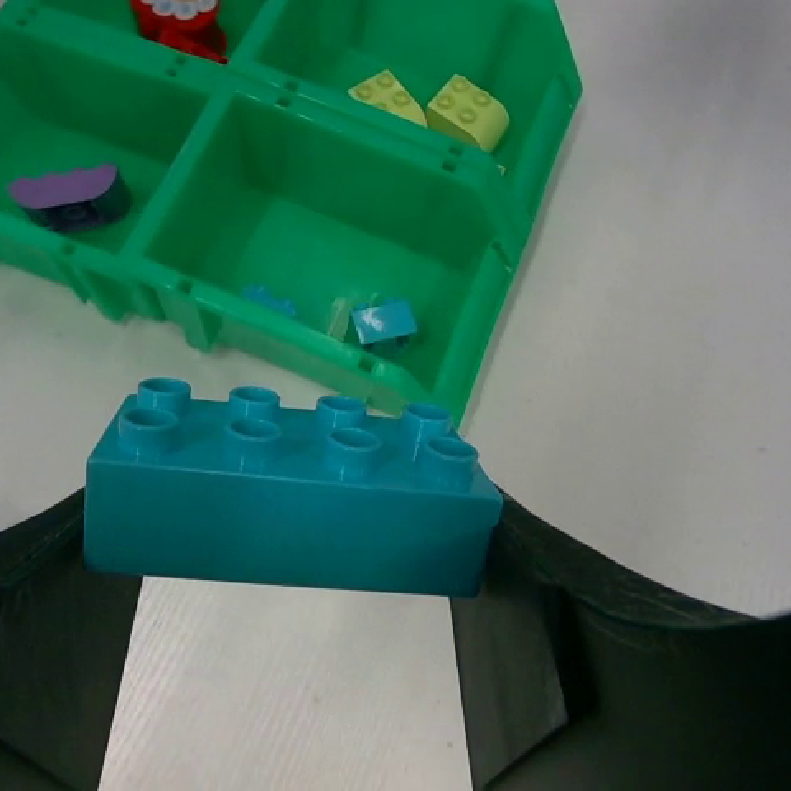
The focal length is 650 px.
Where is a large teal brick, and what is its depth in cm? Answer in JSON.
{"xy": [289, 493], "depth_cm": 9.6}
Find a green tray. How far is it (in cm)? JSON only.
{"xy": [483, 336], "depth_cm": 33.9}
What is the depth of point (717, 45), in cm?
43.4
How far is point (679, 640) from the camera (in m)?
0.05
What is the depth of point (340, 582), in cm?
10.3
